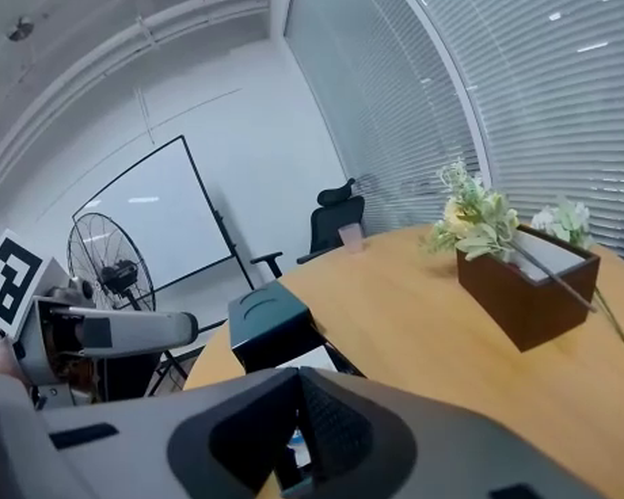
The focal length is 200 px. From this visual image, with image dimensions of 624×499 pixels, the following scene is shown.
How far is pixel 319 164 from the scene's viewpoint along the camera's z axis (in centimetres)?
168.8

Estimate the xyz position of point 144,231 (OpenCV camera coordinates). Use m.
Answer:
(-1.160, -0.149, 1.174)

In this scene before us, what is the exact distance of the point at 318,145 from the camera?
166.3 centimetres

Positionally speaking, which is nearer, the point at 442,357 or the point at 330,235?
the point at 442,357

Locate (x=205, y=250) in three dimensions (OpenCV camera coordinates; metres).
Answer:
(-0.718, -0.003, 1.280)

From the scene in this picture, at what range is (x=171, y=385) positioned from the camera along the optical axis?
1379 mm

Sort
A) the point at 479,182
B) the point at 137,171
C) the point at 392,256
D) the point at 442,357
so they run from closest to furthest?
the point at 442,357 → the point at 479,182 → the point at 392,256 → the point at 137,171

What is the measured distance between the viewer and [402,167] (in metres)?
0.98

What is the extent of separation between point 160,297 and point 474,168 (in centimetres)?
228.5

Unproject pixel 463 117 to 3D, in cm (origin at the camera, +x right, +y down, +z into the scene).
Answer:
(52.1, -46.1, 56.1)

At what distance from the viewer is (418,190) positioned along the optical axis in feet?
3.08

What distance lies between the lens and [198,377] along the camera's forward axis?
13.45 inches

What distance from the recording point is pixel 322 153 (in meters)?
1.68

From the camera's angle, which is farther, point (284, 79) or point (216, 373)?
point (284, 79)

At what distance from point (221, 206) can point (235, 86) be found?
43.50 inches

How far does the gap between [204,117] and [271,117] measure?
0.59m

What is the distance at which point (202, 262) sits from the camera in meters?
1.29

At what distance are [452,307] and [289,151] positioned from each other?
5.514ft

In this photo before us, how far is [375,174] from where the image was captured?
1217 mm

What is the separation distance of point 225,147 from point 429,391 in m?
1.91

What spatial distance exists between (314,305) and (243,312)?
6.62 inches

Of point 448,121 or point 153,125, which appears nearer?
point 448,121

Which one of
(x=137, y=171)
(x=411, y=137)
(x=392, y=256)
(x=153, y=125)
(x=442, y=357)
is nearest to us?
(x=442, y=357)
